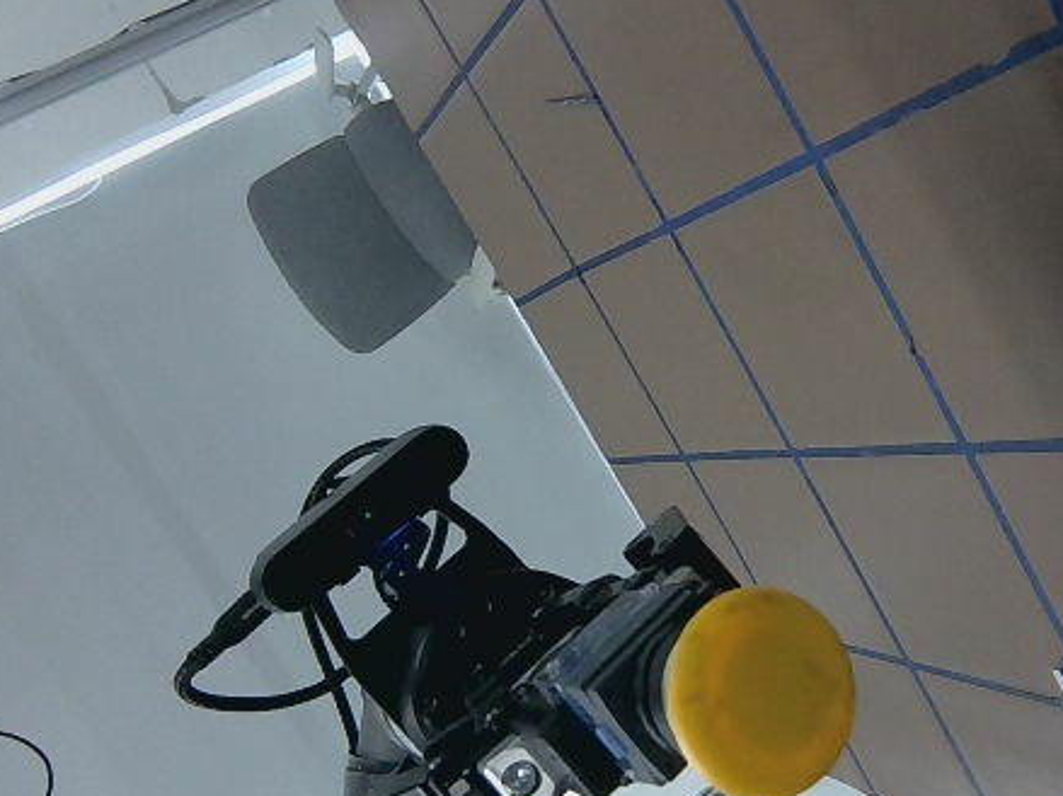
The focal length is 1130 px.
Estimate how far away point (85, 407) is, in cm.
231.8
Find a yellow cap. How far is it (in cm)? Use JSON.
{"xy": [761, 683], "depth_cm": 21.8}
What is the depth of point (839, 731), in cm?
22.2
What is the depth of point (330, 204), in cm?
231.7
